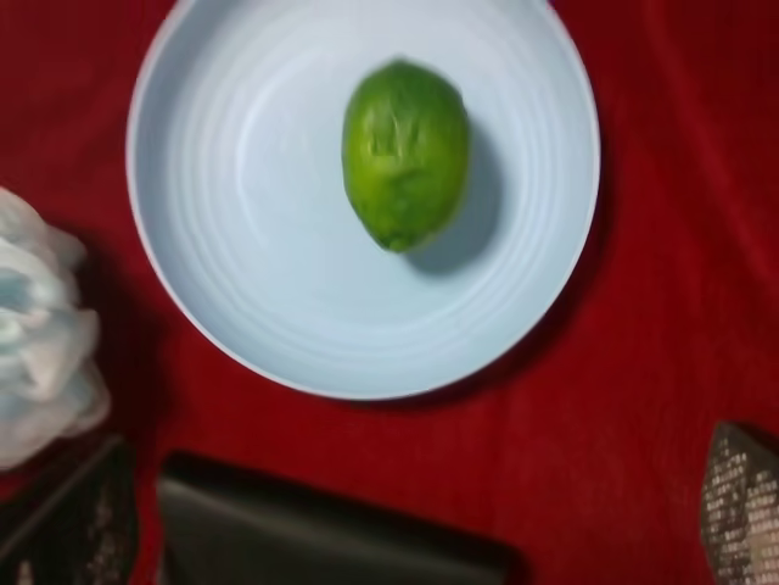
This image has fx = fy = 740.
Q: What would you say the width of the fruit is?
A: 5.7 cm.
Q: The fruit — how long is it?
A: 8.6 cm.
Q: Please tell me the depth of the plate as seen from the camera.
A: 38.2 cm.
